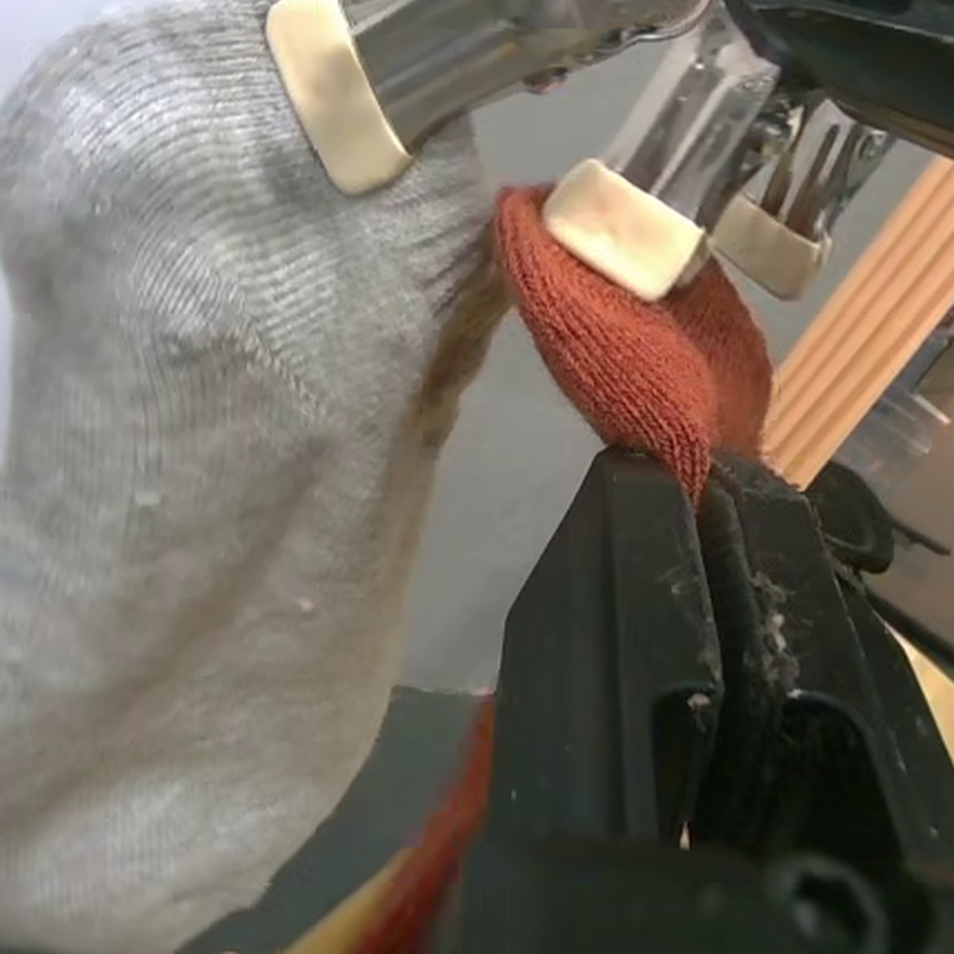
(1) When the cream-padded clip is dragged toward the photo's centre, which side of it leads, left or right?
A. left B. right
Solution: A. left
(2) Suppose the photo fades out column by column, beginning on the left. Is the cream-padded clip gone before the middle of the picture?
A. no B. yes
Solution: A. no
